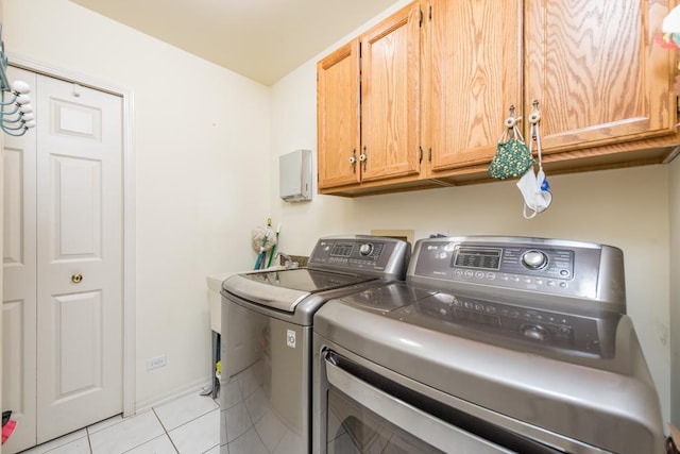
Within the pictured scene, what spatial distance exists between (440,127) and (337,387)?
1.01 m

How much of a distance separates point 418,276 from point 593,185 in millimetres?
756

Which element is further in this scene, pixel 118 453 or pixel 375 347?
pixel 118 453

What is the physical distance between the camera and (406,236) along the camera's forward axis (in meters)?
1.63

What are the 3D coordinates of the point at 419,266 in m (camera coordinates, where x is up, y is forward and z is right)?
(-0.16, 1.14, 0.32)

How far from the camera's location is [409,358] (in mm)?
603

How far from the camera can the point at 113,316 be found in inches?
73.8

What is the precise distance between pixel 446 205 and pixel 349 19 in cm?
140

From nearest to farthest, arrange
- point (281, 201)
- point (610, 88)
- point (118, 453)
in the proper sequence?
point (610, 88) → point (118, 453) → point (281, 201)

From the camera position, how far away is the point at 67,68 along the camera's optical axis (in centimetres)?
170

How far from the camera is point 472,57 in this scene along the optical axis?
1062mm

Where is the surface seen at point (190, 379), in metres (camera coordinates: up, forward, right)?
(-1.16, 2.17, -1.14)

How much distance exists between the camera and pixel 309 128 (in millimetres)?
2277

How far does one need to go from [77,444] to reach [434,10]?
2921 mm

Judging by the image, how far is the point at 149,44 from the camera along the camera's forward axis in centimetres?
201

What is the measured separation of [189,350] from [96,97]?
1.86 m

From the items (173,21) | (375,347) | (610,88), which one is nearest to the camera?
(375,347)

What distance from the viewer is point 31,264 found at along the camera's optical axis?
63.9 inches

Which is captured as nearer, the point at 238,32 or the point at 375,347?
the point at 375,347

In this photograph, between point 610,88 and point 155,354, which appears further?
point 155,354

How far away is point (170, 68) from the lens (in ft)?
6.93

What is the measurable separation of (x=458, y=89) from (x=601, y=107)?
45 centimetres

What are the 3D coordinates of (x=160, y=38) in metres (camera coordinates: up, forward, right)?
(1.35, 2.04, -1.29)
